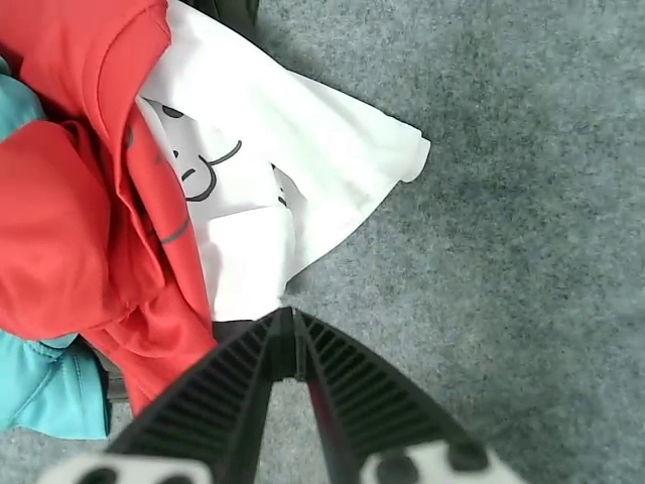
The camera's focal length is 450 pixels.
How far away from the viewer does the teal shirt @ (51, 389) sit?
9.8 inches

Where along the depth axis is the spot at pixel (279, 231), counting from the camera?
8.8 inches

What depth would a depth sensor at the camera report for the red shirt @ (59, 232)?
7.0 inches

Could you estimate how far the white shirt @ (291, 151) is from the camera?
9.0 inches

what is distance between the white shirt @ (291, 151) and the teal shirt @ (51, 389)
7.2 inches

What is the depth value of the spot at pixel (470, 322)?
10.0 inches

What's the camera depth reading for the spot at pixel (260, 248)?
8.8 inches

